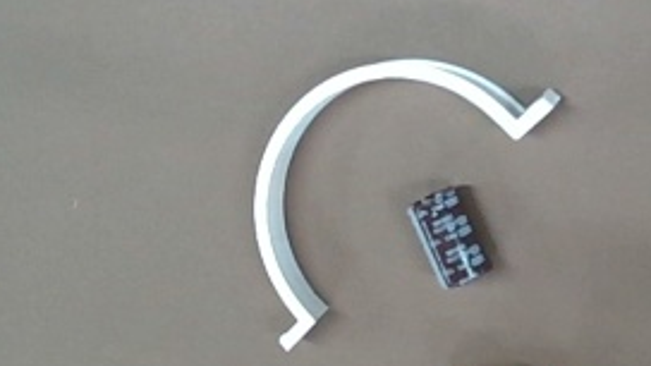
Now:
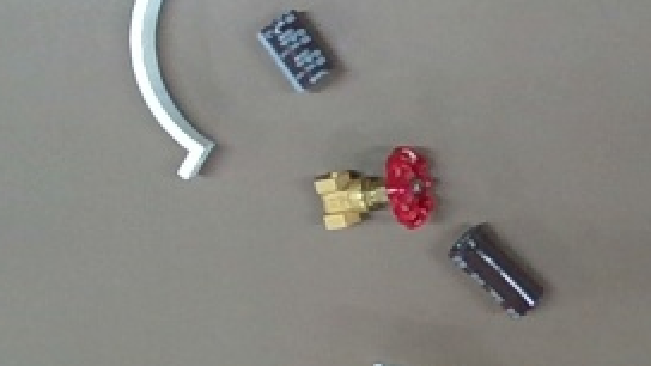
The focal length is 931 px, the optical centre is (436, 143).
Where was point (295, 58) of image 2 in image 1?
[447, 251]
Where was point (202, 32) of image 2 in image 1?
[343, 180]
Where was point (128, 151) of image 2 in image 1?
[228, 291]
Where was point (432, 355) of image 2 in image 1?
out of view
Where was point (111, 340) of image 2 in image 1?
out of view
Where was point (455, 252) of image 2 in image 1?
out of view
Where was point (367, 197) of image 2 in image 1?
out of view
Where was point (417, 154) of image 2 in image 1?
out of view
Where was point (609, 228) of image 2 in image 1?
out of view
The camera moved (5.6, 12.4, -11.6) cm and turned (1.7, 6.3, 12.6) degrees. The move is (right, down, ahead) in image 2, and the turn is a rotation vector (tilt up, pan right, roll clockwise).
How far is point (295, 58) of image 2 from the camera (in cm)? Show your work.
In image 1: (447, 251)
Lens distortion: small
With the camera's turn undone = (447, 251) rotated by (-1.7, -6.3, -12.6) degrees = (372, 286)
Parallax in y = 286 - 58 = 228 px
Pixels from centre = 286 - 143 = 143 px
Depth = (focal length · move down - pixels from centre · move ahead) / parallax = (931 · 12.4 - 143 · (-11.6)) / 228 = (11544.4 - (-1658.8)) / 228 = 13203.2 / 228 = 57.9 cm
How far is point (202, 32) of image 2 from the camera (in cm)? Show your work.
In image 1: (343, 180)
Lens distortion: small
With the camera's turn undone = (343, 180) rotated by (-1.7, -6.3, -12.6) degrees = (252, 239)
Parallax in y = 239 - 32 = 207 px
Pixels from centre = 239 - 143 = 96 px
Depth = (focal length · move down - pixels from centre · move ahead) / parallax = (931 · 12.4 - 96 · (-11.6)) / 207 = (11544.4 - (-1113.6)) / 207 = 12658 / 207 = 61.1 cm
